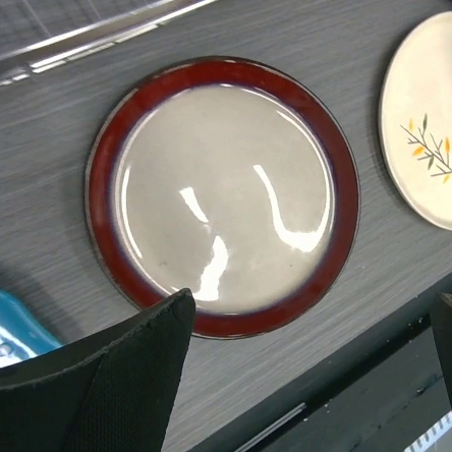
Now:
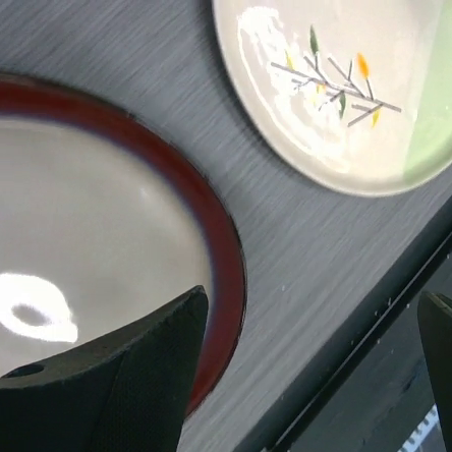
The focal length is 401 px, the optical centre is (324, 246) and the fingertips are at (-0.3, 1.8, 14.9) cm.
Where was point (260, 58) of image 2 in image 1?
[395, 120]
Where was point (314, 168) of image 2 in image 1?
[407, 193]
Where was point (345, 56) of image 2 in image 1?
[439, 136]
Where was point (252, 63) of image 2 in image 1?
[391, 121]
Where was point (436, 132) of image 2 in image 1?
out of view
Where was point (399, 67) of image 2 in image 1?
out of view
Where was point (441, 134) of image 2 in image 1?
out of view
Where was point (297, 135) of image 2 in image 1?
[403, 170]
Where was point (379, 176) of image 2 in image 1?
[441, 215]
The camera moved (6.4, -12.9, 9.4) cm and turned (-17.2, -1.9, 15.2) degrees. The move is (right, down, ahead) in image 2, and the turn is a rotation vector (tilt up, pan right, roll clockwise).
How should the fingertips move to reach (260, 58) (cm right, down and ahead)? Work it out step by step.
Match in image 1: (395, 120)
Lens distortion: small
Corrected for the turn = (395, 120) rotated by (17.2, 1.9, -15.2) degrees = (362, -51)
Disparity in y = -51 - 58 = -109 px
Pixels from centre = -51 - 246 = -297 px
Depth = (focal length * move down - pixels from centre * move ahead) / disparity = (401 * (-12.9) - (-297) * 9.4) / (-109) = (-5172.9 - (-2791.8)) / (-109) = -2381.1 / (-109) = 21.8 cm
Right of the camera = (x - centre x) * depth / focal length = (260 - 324) * 21.8 / 401 = -3.5 cm
Down from the camera = (y - centre y) * depth / focal length = (58 - 246) * 21.8 / 401 = -10.2 cm
From the fingertips = (right, down, depth) - fingertips = (-3.5, -10.2, 21.8) - (-0.3, 1.8, 14.9) = (-3.2, -12.0, 6.9) cm
Would the fingertips close on that exact spot? no
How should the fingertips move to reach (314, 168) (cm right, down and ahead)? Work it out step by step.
Match in image 1: (407, 193)
Lens distortion: small
Corrected for the turn = (407, 193) rotated by (17.2, 1.9, -15.2) degrees = (394, 37)
Disparity in y = 37 - 168 = -131 px
Pixels from centre = 37 - 246 = -209 px
Depth = (focal length * move down - pixels from centre * move ahead) / disparity = (401 * (-12.9) - (-209) * 9.4) / (-131) = (-5172.9 - (-1964.6)) / (-131) = -3208.3 / (-131) = 24.5 cm
Right of the camera = (x - centre x) * depth / focal length = (314 - 324) * 24.5 / 401 = -0.6 cm
Down from the camera = (y - centre y) * depth / focal length = (168 - 246) * 24.5 / 401 = -4.8 cm
From the fingertips = (right, down, depth) - fingertips = (-0.6, -4.8, 24.5) - (-0.3, 1.8, 14.9) = (-0.3, -6.6, 9.6) cm
Would the fingertips close on that exact spot? no
